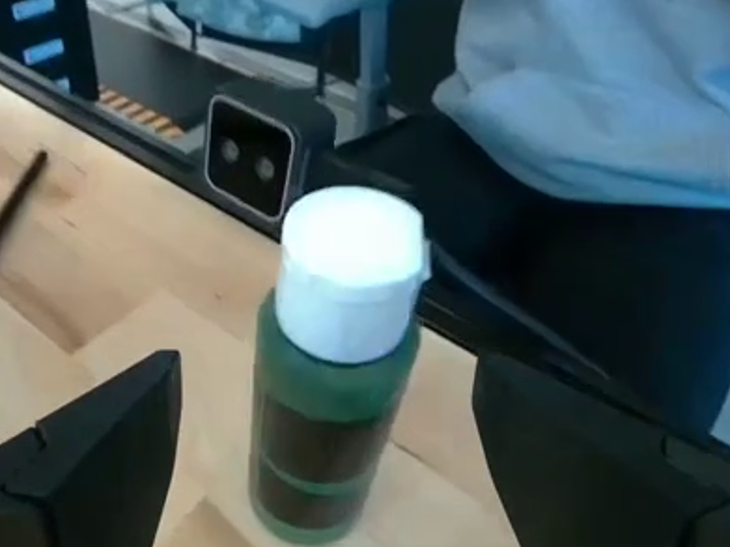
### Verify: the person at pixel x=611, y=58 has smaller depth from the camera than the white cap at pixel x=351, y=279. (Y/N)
N.

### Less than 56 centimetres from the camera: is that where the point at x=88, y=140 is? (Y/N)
Y.

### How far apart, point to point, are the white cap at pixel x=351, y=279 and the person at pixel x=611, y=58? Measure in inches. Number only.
20.3

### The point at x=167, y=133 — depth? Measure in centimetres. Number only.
173.3

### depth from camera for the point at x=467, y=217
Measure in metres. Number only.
0.633

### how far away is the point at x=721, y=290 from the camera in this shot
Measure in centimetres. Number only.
54.4

